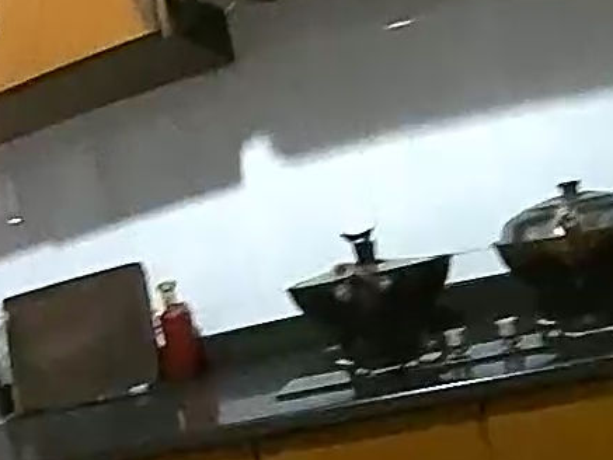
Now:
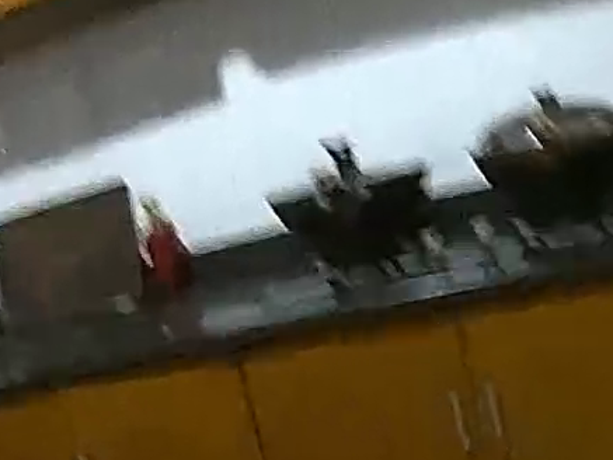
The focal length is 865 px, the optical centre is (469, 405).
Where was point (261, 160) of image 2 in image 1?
[280, 247]
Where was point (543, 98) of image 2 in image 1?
[566, 187]
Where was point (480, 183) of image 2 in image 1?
[501, 272]
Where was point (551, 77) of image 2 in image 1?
[575, 166]
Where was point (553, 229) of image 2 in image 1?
[575, 320]
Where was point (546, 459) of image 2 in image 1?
out of view
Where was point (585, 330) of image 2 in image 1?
[610, 427]
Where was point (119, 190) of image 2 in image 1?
[135, 269]
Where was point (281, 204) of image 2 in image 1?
[299, 290]
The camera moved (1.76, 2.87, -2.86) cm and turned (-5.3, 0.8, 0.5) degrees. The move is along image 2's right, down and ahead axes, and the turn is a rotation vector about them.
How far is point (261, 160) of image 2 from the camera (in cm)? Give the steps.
Match in image 1: (280, 247)
Lens distortion: too large to triangulate
Depth ~ 187.9 cm
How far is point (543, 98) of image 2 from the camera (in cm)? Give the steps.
Match in image 1: (566, 187)
Lens distortion: too large to triangulate
Depth ~ 153.1 cm
